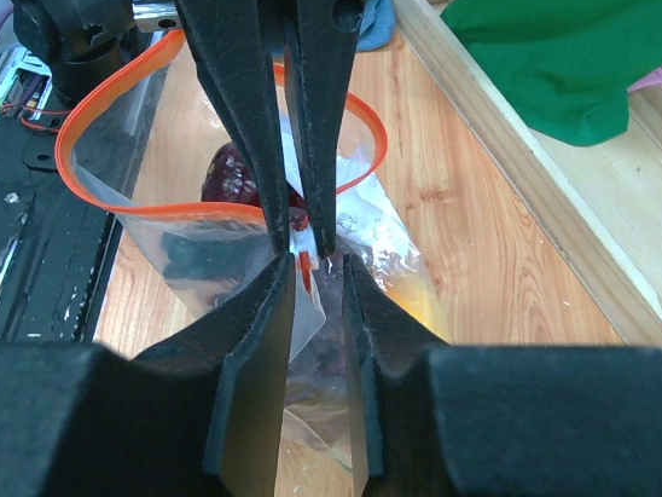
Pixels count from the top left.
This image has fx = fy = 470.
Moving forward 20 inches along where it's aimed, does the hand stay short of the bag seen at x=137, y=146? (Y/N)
N
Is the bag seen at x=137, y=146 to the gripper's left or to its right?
Left
